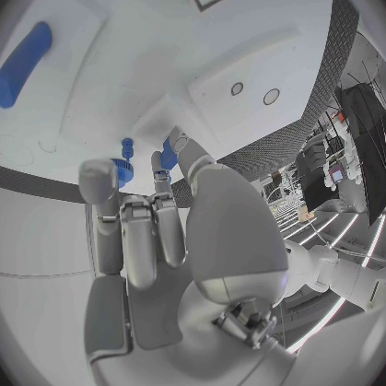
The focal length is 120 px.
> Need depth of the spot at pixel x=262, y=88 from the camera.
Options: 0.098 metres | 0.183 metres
0.098 metres
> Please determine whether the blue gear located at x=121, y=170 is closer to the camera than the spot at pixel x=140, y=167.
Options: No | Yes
Yes
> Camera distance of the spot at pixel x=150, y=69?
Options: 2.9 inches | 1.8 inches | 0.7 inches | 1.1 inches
2.9 inches
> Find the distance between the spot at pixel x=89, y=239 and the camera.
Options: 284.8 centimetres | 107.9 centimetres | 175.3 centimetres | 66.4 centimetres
66.4 centimetres
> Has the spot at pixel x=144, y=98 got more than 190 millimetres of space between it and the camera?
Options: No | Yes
No
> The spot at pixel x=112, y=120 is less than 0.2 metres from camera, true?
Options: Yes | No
Yes
